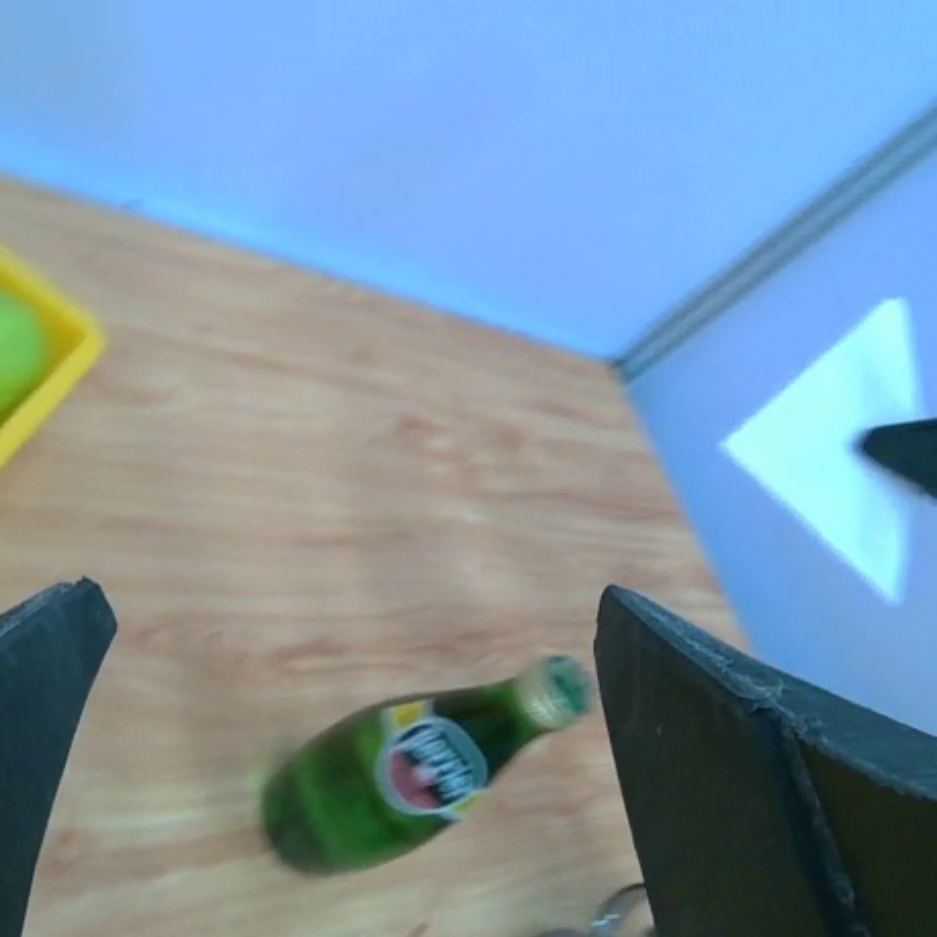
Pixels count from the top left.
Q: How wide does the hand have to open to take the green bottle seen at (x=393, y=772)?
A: About 5.4 cm, judging by the image.
